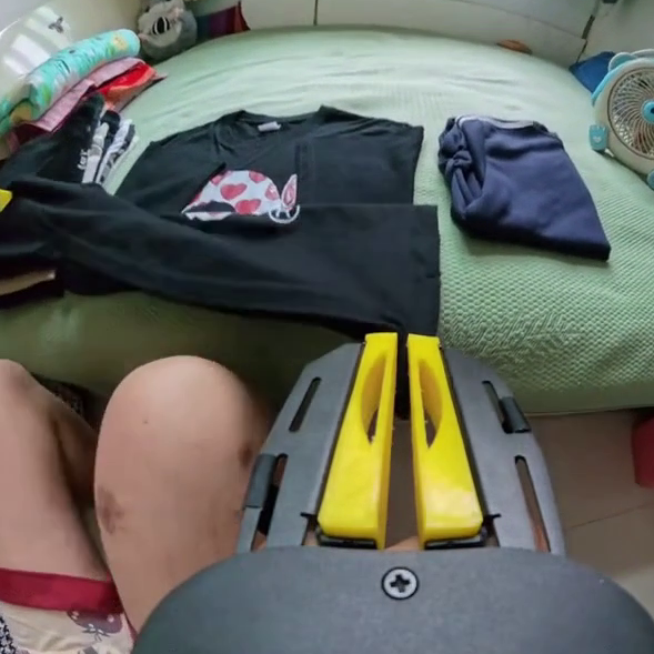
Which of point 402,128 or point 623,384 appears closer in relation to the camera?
point 623,384

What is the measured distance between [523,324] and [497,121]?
389 mm

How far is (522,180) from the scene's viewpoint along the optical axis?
0.363 metres

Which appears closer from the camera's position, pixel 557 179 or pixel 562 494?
pixel 557 179

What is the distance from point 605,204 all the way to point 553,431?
590 millimetres

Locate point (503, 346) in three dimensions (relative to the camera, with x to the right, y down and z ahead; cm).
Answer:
(18.6, 1.9, 29.3)

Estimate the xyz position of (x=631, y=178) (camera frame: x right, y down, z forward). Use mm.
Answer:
(609, -344, 401)

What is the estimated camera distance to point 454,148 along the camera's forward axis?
0.387 m

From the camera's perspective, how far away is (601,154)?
0.451 meters

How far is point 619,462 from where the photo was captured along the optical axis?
1.816ft

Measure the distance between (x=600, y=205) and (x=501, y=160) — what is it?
0.197 metres

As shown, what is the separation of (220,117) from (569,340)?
736 mm

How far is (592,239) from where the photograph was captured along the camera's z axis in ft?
1.023

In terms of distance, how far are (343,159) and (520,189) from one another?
0.267 metres

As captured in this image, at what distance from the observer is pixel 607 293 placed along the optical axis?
0.293m

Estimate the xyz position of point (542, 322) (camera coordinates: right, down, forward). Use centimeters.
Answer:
(23.6, -0.9, 28.8)

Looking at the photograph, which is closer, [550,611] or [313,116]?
[550,611]

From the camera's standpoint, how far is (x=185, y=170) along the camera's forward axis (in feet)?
1.645

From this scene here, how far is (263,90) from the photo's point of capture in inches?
25.37

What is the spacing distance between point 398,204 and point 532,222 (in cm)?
17.2

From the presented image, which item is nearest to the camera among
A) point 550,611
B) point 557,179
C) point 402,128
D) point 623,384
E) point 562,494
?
point 550,611

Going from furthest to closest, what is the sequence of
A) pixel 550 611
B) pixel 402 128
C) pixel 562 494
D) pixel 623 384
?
pixel 562 494 → pixel 402 128 → pixel 623 384 → pixel 550 611

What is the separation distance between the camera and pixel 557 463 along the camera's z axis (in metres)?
0.597
